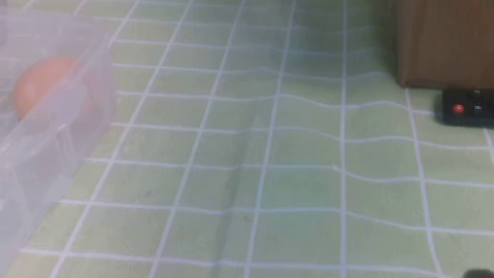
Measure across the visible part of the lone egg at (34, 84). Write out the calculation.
Real span ~ 4.0 cm
Opposite edges: (15, 104), (63, 57)
Span in the image = sqrt((63 - 15)**2 + (104 - 57)**2) = 67 px
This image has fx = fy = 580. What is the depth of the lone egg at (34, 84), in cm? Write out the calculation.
Depth = focal length * real span / span in the image = 580 * 4.0 / 67 = 34.6 cm
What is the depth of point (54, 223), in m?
0.320
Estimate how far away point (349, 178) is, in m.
0.348
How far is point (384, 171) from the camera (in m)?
0.353
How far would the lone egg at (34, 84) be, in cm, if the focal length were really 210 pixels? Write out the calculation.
Depth = focal length * real span / span in the image = 210 * 4.0 / 67 = 12.5 cm
